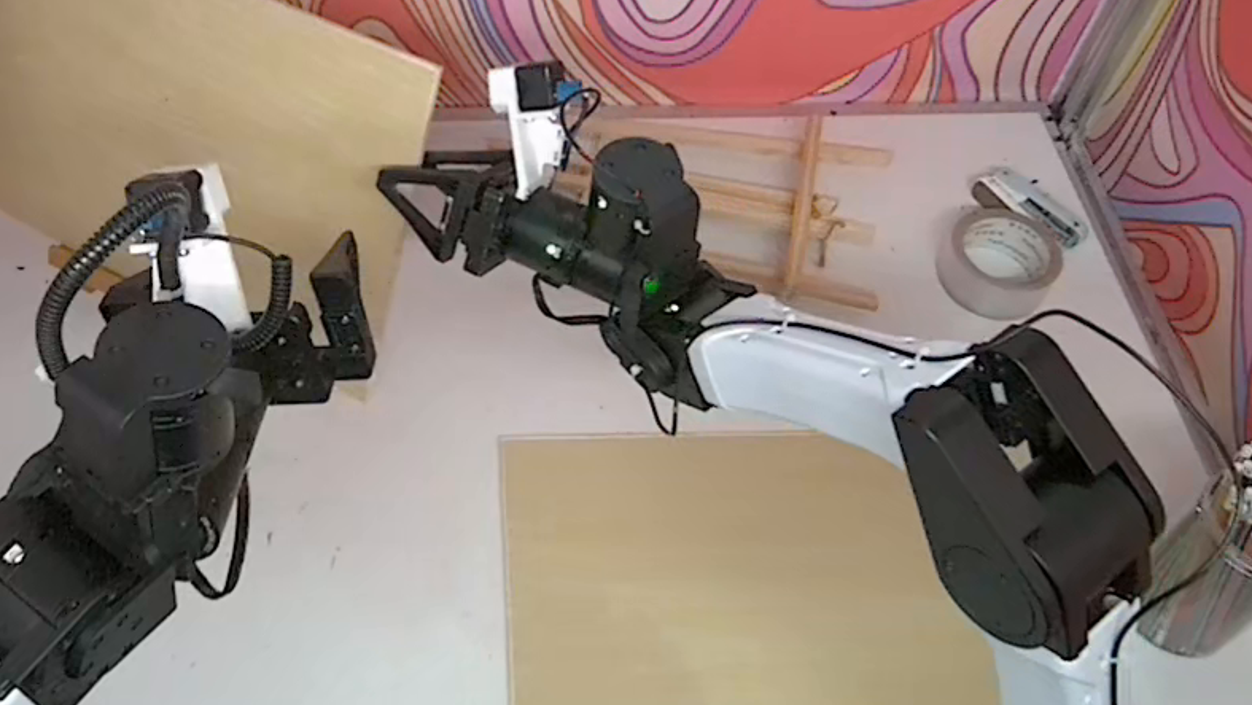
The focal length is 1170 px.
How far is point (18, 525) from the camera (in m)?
0.505
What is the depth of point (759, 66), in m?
1.226
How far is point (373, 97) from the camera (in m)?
0.826
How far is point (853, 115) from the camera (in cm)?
125.7
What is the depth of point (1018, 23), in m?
1.191
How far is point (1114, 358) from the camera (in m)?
0.560
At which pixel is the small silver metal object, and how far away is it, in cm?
(1007, 190), 112.8 cm
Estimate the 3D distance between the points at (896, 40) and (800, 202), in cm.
24.1
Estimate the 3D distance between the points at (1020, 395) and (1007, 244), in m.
0.568
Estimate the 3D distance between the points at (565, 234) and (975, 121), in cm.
67.9
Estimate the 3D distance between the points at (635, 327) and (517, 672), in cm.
30.0
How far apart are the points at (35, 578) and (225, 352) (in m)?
0.122
